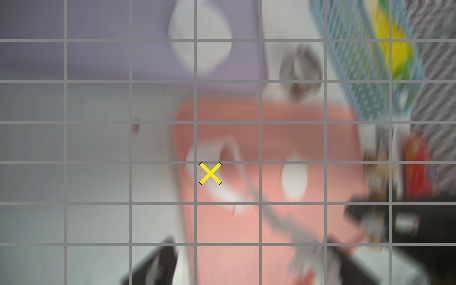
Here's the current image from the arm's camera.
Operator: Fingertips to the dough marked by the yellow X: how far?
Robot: 12.1cm
